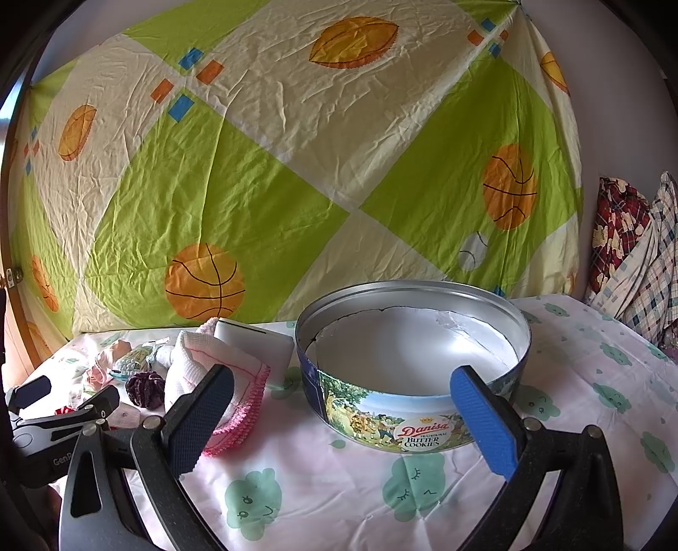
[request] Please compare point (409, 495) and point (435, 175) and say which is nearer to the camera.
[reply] It looks like point (409, 495) is nearer.
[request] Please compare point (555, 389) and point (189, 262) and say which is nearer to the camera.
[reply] It looks like point (555, 389) is nearer.
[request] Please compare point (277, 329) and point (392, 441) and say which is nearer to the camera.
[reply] It looks like point (392, 441) is nearer.
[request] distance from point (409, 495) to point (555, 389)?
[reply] About 20.5 cm apart.
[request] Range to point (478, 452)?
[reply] The camera is 16.3 cm from point (478, 452).
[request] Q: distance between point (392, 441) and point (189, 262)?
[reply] Close to 36.9 cm.
